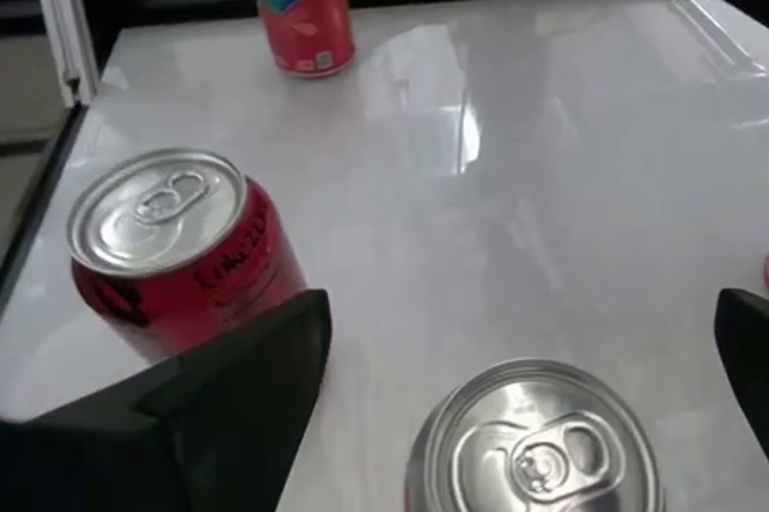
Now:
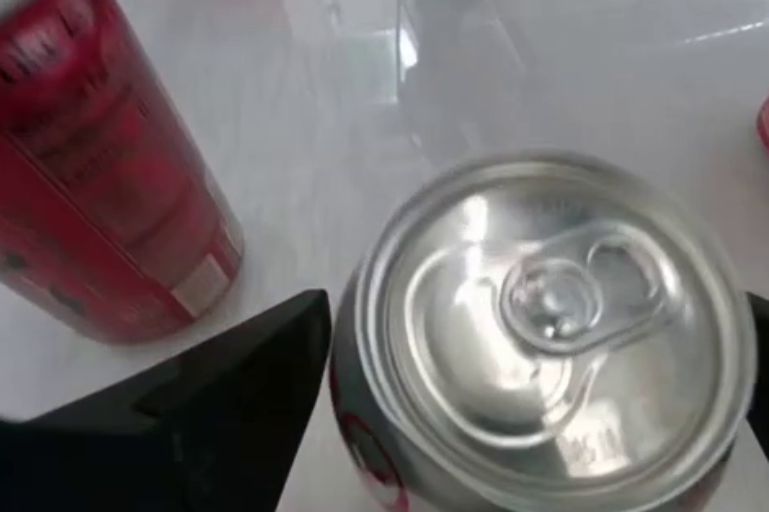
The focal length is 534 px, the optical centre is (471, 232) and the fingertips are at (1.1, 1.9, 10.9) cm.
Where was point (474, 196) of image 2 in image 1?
[501, 386]
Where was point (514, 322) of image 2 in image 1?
[516, 478]
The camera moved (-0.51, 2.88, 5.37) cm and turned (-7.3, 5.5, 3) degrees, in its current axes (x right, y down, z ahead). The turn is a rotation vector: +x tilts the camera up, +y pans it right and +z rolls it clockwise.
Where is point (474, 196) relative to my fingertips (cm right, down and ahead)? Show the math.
Same point in image 1: (501, 386)
Lens distortion: small
Corrected for the turn = (501, 386) rotated by (7.3, -5.5, -3) degrees = (456, 314)
Parallax in y = 314 − 196 = 118 px
Pixels from centre = 314 − 232 = 82 px
Depth = (focal length × move down − pixels from centre × move ahead) ÷ parallax = (534 × 2.88 − 82 × 5.37) ÷ 118 = (1537.92 − 440.34) ÷ 118 = 1097.58 ÷ 118 = 9.3 cm
Right of the camera = (x − centre x) × depth ÷ focal length = (474 − 471) × 9.3 ÷ 534 = 0.1 cm
Down from the camera = (y − centre y) × depth ÷ focal length = (196 − 232) × 9.3 ÷ 534 = -0.6 cm
From the fingertips = (right, down, depth) − fingertips = (0.1, -0.6, 9.3) − (1.1, 1.9, 10.9) = (-1.0, -2.5, -1.6) cm
Is that point where the fingertips would close? no
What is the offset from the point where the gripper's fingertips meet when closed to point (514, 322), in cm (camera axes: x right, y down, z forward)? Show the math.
Same point in image 1: (516, 478)
Lens distortion: small
Corrected for the turn = (516, 478) rotated by (7.3, -5.5, -3) degrees = (474, 398)
Parallax in y = 398 − 322 = 76 px
Pixels from centre = 398 − 232 = 166 px
Depth = (focal length × move down − pixels from centre × move ahead) ÷ parallax = (534 × 2.88 − 166 × 5.37) ÷ 76 = (1537.92 − 891.42) ÷ 76 = 646.5 ÷ 76 = 8.5 cm
Right of the camera = (x − centre x) × depth ÷ focal length = (514 − 471) × 8.5 ÷ 534 = 0.7 cm
Down from the camera = (y − centre y) × depth ÷ focal length = (322 − 232) × 8.5 ÷ 534 = 1.4 cm
From the fingertips = (right, down, depth) − fingertips = (0.7, 1.4, 8.5) − (1.1, 1.9, 10.9) = (-0.4, -0.5, -2.4) cm
Is that point where the fingertips would close? maybe
